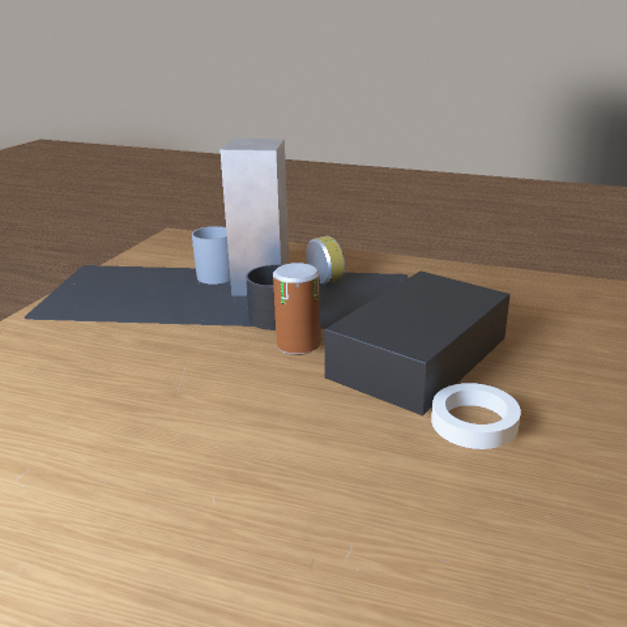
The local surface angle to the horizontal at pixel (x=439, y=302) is 0 degrees.
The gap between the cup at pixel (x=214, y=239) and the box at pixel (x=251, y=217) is 12 millimetres.
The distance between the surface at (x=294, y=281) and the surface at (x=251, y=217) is 225 millimetres.
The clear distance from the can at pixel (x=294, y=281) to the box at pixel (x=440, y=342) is 56 millimetres.
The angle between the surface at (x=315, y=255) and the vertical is 0 degrees.
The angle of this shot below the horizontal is 26 degrees.
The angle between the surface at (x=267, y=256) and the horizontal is 90 degrees.
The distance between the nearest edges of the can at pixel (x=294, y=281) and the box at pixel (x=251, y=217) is 143 millimetres.
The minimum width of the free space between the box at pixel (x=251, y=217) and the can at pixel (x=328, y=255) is 31 millimetres.
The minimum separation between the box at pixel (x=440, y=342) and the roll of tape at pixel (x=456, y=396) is 6 millimetres.
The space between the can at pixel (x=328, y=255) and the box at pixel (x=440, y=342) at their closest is 158 millimetres.
